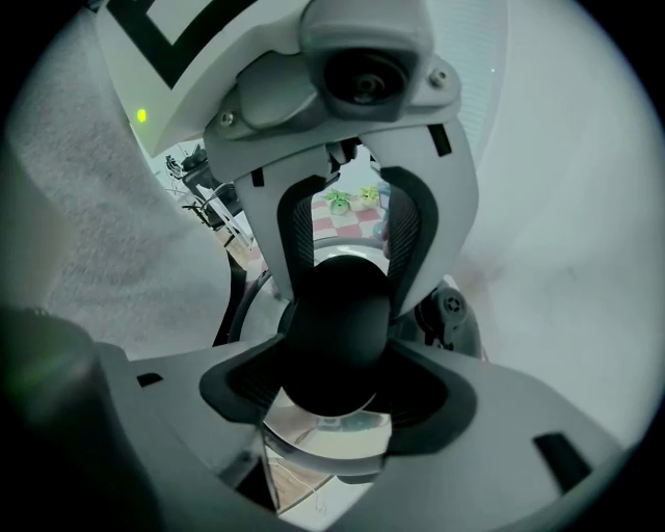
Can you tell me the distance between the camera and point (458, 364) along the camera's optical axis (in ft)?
0.143

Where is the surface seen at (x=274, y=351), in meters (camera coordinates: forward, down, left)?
(0.070, 0.045, 0.030)

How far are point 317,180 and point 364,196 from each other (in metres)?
0.517

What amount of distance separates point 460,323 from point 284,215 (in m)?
0.155

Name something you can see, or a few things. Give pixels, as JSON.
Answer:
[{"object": "shiny metal pressure-cooker lid", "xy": [326, 442]}]

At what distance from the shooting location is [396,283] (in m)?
0.104

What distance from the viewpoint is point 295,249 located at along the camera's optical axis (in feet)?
0.343

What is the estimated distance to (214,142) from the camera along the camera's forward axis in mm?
60

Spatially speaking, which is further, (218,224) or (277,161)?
(218,224)

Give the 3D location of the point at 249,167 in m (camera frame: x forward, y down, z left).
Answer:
(0.070, -0.050, 0.044)

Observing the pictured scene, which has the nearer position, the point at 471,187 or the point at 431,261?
the point at 471,187

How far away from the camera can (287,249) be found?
0.333ft

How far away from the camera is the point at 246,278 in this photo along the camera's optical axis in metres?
0.446

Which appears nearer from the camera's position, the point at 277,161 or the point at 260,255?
the point at 277,161

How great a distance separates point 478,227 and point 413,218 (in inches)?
25.95

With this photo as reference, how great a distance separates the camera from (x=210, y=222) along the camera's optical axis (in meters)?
1.235

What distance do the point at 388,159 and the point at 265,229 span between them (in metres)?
0.080

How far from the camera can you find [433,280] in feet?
0.300
